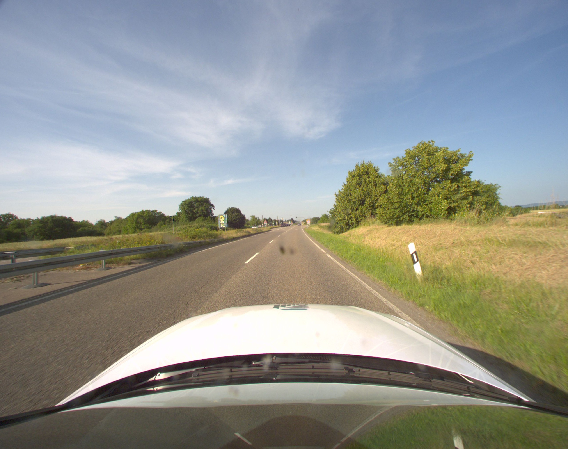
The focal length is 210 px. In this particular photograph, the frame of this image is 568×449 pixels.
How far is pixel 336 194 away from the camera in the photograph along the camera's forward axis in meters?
28.4

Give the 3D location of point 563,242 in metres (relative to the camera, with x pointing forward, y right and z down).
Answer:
(4.07, 5.28, 0.36)

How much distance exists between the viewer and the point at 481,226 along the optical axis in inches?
297

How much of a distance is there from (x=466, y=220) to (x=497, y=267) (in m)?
5.68

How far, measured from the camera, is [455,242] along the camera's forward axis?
679 cm

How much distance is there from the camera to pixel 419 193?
12.4m

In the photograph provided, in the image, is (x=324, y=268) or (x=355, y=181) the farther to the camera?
(x=355, y=181)

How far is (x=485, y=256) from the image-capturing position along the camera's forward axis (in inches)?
205

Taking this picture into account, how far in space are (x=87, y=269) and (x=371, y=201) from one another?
2364 centimetres

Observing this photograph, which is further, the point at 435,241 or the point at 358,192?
the point at 358,192

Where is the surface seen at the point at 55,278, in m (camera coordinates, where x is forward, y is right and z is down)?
(6.30, -6.90, 1.63)

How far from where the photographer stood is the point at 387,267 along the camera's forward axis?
609 centimetres

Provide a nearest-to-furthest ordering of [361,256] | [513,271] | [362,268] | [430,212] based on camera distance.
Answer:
[513,271] < [362,268] < [361,256] < [430,212]

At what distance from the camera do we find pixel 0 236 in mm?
53821

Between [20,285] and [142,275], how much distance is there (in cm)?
282

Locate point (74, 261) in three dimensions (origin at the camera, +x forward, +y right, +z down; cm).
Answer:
(632, -634, 113)

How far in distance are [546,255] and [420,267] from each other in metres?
2.18

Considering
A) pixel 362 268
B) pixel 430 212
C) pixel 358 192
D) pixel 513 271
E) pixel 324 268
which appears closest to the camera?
pixel 513 271

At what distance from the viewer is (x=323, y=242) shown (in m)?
15.6

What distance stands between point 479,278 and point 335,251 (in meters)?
6.51

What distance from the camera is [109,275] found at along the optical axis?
6616mm

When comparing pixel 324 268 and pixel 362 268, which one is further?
pixel 324 268

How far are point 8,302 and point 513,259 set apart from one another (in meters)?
10.6
